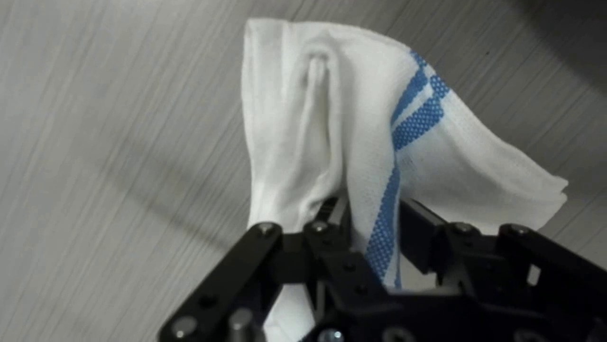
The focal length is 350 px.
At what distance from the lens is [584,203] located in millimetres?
173

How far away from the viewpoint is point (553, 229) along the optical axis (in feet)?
0.583

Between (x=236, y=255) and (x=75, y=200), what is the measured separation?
0.367 feet

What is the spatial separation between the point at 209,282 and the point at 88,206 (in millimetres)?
112

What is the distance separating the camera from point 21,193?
0.169m

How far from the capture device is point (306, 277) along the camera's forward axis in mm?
115

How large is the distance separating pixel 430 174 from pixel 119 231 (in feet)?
0.503

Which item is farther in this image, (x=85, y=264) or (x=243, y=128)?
(x=85, y=264)

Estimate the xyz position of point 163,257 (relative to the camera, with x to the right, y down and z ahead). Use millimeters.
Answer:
(-73, 45, 183)

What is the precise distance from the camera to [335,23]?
5.65 inches

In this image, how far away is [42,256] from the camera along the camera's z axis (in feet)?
0.597

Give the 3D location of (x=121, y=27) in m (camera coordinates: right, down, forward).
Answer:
(-0.075, -0.059, 0.143)

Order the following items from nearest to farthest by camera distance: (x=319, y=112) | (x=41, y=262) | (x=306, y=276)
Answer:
1. (x=306, y=276)
2. (x=319, y=112)
3. (x=41, y=262)

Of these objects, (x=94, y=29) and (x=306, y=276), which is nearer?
(x=306, y=276)

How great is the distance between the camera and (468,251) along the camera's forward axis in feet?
0.357

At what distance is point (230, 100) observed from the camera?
154 mm

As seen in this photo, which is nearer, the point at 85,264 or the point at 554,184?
the point at 554,184

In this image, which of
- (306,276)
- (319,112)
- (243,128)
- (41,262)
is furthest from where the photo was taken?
(41,262)

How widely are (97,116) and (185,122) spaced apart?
39mm

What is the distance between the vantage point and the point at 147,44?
146 mm

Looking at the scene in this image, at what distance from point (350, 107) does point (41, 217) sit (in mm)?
161

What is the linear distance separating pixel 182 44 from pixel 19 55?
6.9cm

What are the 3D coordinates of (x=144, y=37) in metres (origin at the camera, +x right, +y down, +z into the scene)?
(-0.066, -0.056, 0.145)
